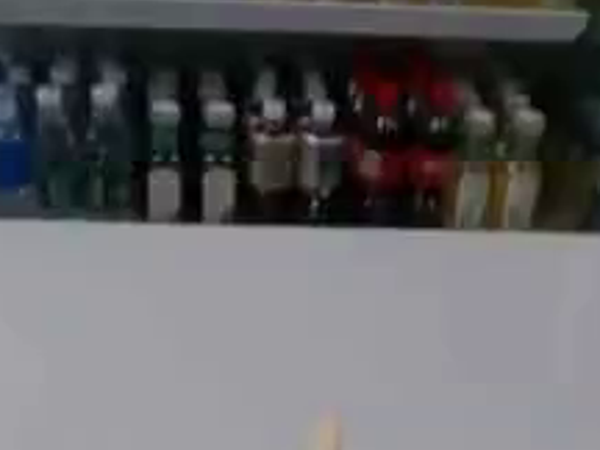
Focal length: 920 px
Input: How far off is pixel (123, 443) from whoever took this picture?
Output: Close to 1 ft.
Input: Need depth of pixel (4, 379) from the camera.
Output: It's roughly 1 ft from the lens.
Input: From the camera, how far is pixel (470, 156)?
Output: The camera is 4 ft from pixel (470, 156).
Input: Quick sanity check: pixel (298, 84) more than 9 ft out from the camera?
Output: no
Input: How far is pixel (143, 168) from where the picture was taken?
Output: I'd say 4 ft.
